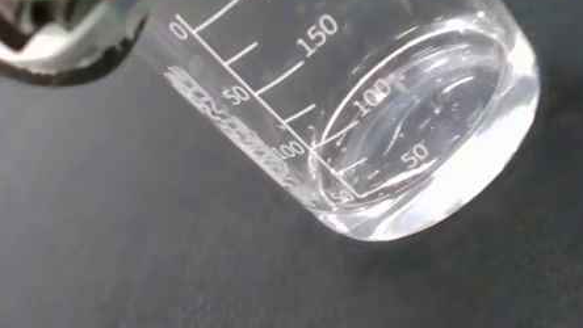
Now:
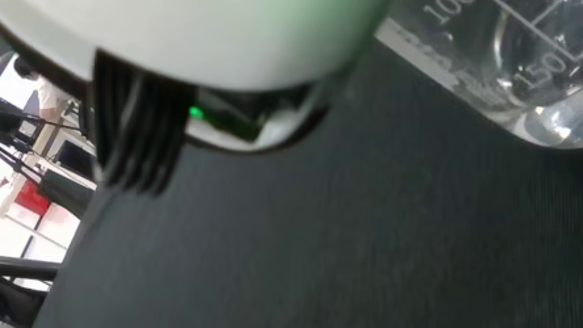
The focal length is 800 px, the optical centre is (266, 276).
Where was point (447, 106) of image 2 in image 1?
hidden
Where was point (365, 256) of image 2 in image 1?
[211, 245]
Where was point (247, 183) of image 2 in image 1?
[115, 144]
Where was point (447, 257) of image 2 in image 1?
[268, 264]
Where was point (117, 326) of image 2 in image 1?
out of view
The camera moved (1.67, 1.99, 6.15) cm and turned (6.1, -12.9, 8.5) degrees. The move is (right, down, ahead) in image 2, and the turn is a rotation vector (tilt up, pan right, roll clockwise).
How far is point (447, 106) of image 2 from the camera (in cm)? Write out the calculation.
Match in image 1: hidden, so can't triangulate
Depth ≈ 18.6 cm
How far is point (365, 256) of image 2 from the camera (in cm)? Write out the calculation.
Match in image 1: (211, 245)
Lens distortion: small
With the camera's turn undone = (211, 245) rotated by (-6.1, 12.9, -8.5) degrees = (394, 325)
Shift in y = 325 − 256 = 69 px
Pixels from centre = 325 − 276 = 49 px
Depth = (focal length × move down − pixels from centre × move ahead) / shift = (800 × 1.99 − 49 × 6.15) / 69 = (1592 − 301.35) / 69 = 1290.65 / 69 = 18.7 cm
